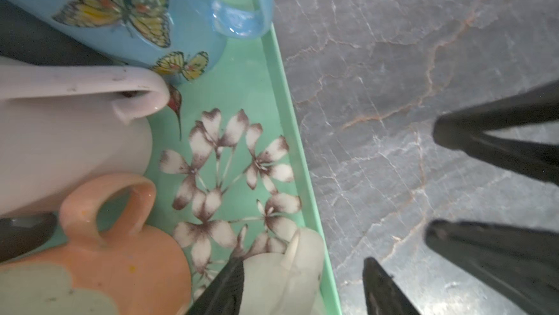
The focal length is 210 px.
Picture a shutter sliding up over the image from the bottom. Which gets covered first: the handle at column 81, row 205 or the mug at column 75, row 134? The handle
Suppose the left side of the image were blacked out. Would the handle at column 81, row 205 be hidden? Yes
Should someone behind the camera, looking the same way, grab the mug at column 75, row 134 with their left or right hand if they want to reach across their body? Right
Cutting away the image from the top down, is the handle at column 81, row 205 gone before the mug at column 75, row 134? No
